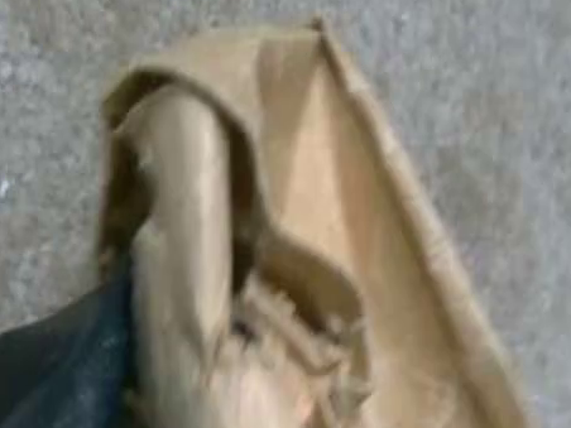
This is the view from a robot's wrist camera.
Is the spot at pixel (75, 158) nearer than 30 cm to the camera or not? yes
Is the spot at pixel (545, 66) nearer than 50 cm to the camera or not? yes
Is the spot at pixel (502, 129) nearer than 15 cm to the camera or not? no
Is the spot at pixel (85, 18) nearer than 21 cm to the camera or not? yes
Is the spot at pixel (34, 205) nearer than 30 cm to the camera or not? yes
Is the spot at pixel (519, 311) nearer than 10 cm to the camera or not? no
